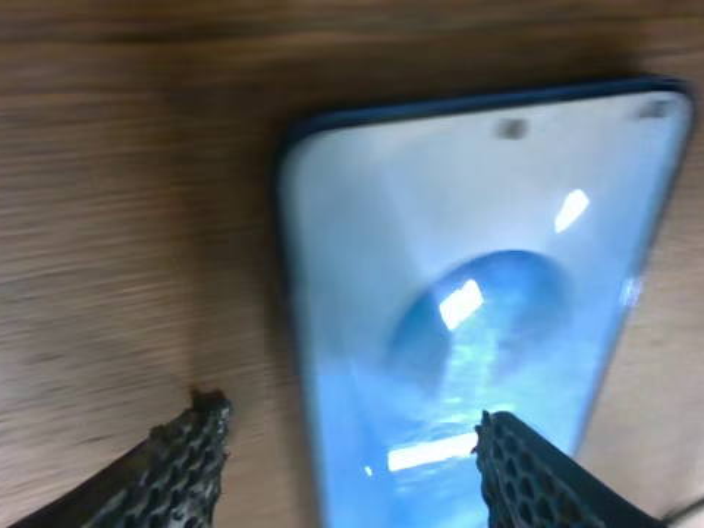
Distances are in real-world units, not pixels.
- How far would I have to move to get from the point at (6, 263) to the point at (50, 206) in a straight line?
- 1 cm
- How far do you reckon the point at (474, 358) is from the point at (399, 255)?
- 3 cm
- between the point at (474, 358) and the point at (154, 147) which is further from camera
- the point at (474, 358)
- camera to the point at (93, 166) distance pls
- 7 cm
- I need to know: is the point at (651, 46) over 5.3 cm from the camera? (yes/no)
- yes
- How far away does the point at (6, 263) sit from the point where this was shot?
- 7 cm
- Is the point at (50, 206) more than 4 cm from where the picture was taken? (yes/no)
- yes
